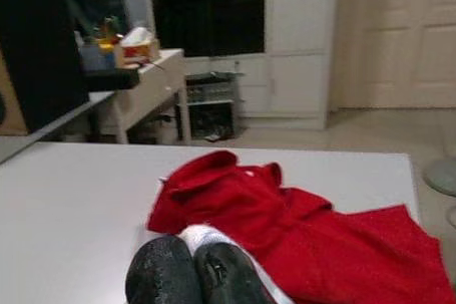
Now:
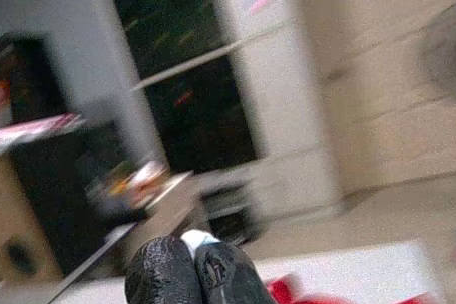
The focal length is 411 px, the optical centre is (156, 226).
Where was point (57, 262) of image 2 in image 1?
[24, 115]
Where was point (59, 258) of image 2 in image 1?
[27, 111]
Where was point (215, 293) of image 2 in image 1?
on the gripper
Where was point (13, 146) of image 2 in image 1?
out of view
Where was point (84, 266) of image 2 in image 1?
[54, 125]
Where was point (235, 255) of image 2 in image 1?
on the gripper
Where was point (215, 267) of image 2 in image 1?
on the gripper
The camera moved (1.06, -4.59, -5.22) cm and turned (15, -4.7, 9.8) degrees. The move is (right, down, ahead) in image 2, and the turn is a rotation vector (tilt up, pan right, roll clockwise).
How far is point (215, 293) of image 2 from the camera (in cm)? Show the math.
In image 1: it moves with the camera, so can't triangulate
Depth ≈ 7.2 cm
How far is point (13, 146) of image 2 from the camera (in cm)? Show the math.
In image 1: out of view, so can't triangulate
Depth ≈ 91.1 cm
